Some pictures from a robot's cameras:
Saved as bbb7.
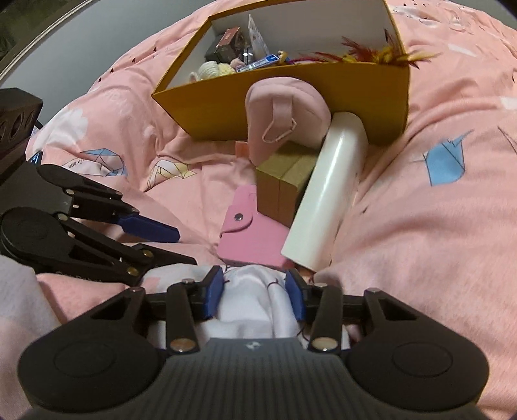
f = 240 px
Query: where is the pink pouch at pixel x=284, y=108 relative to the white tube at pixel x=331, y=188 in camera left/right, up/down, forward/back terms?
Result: left 0.042m, up 0.068m and back 0.014m
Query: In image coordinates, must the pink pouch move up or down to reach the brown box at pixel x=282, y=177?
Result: down
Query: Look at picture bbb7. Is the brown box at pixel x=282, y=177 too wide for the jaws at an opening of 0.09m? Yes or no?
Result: no
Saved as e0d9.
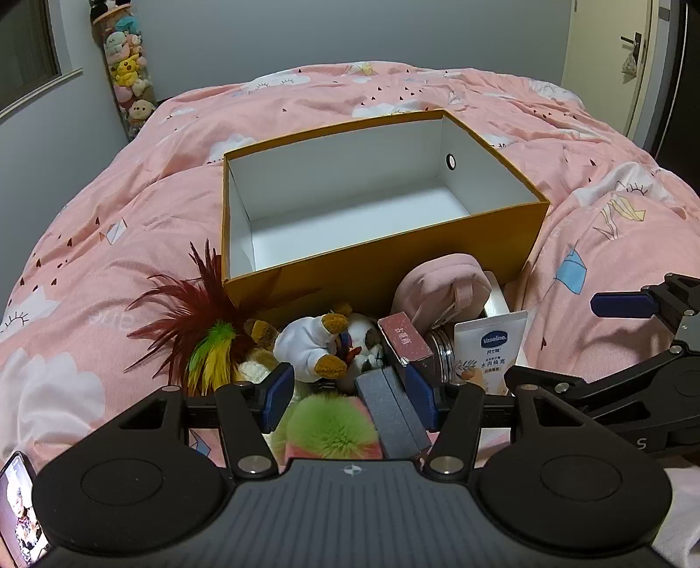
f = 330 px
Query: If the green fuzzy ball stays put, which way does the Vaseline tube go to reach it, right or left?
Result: left
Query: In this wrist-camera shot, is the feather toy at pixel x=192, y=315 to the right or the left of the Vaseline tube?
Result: left
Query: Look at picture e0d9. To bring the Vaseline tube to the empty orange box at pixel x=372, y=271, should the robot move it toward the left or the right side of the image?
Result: left
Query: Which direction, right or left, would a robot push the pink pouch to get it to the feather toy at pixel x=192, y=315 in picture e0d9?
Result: left
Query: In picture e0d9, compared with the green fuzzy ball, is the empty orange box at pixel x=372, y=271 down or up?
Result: up
